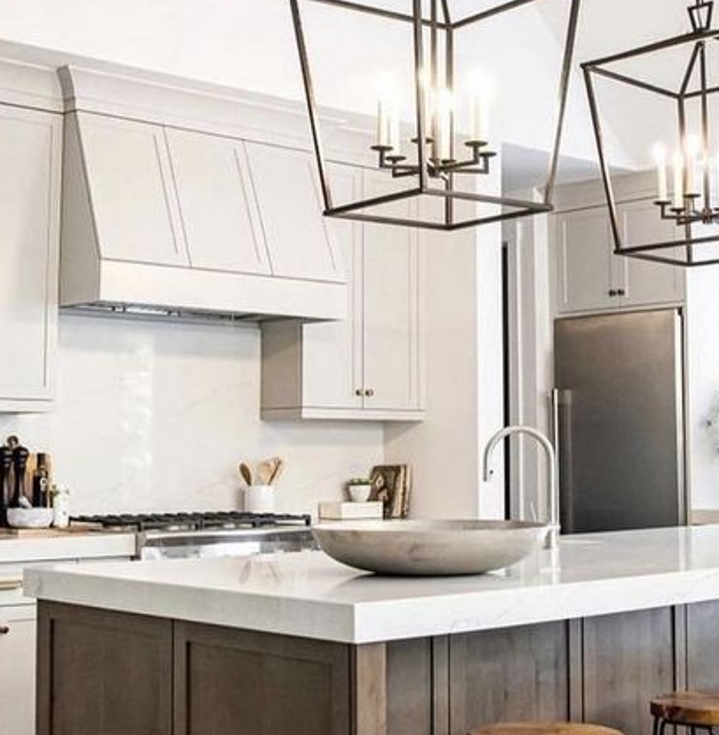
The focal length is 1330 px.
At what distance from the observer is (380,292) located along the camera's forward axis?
6160 mm

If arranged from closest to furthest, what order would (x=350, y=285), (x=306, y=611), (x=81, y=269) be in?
(x=306, y=611) < (x=81, y=269) < (x=350, y=285)

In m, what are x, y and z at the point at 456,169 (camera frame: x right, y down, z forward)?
(0.19, -0.39, 2.65)

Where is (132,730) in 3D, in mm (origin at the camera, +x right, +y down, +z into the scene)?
(-501, 803, 2945)

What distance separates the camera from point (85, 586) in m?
3.02

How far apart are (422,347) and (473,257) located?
490mm

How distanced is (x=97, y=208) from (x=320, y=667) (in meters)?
2.95

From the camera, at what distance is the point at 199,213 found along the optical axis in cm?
536

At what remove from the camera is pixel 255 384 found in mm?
6063

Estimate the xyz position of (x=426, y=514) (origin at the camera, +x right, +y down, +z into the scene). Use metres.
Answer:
(0.32, 0.69, 6.28)

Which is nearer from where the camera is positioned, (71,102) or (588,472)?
(71,102)

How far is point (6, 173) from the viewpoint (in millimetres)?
5027

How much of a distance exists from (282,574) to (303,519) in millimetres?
2696

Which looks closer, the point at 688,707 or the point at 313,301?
the point at 688,707

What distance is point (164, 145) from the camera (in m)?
5.33

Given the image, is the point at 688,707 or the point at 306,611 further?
the point at 688,707

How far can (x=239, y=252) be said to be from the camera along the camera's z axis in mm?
5446

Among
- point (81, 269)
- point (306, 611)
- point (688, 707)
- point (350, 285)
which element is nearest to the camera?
point (306, 611)

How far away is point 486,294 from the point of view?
243 inches

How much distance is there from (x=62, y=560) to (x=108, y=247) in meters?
1.15

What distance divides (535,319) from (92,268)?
9.27 ft

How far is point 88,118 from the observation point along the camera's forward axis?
16.9 feet

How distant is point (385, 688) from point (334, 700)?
0.68 feet
